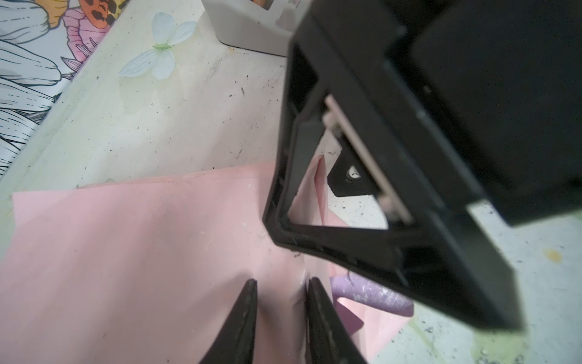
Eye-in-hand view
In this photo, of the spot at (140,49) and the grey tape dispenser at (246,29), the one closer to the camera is the grey tape dispenser at (246,29).
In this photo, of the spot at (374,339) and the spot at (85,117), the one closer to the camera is the spot at (374,339).
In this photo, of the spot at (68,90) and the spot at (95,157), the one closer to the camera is the spot at (95,157).
